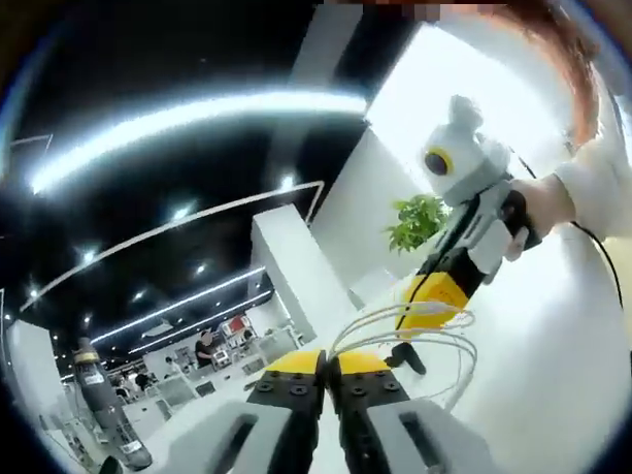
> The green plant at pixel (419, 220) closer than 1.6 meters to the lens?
Yep.
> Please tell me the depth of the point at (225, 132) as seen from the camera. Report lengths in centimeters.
It's about 189.8 centimeters away.
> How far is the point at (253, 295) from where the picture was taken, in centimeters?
Around 544.5 centimeters.
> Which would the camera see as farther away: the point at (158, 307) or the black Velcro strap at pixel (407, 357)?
The point at (158, 307) lies farther out.
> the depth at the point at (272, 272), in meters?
Approximately 3.036 meters.
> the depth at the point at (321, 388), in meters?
Around 0.077 meters.
